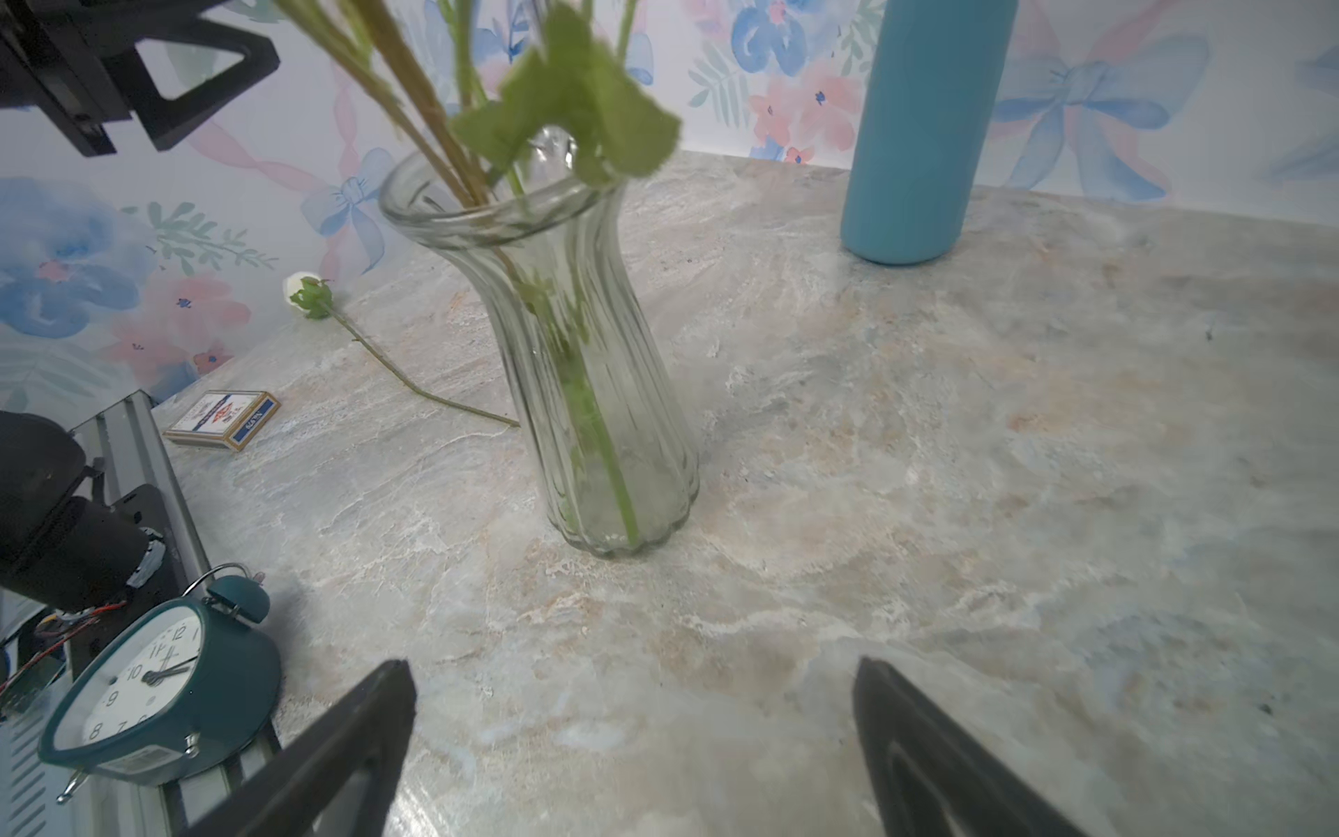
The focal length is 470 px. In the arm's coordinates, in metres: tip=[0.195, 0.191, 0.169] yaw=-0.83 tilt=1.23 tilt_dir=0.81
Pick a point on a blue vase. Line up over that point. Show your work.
Blue vase: at (941, 50)
Spot straight below the gripper: (703, 797)
Error right in the image ≈ 0.214 m
Error up in the image ≈ 0.351 m
Image right, in the arm's axes = (cos(yaw), sin(yaw)) = (cos(-0.83), sin(-0.83)) = (0.675, -0.738)
Image up, in the arm's axes = (-sin(yaw), cos(yaw)) = (0.738, 0.675)
Move = error right × image right + error up × image up = 0.214 × (0.675, -0.738) + 0.351 × (0.738, 0.675) = (0.403, 0.079) m
Goal = tip + move = (0.195, 0.191) + (0.403, 0.079) = (0.598, 0.270) m
Distance to move = √(0.403² + 0.079²) = 0.411 m
Lined up already (within 0.02 m)? 0.411 ≥ 0.02, so no
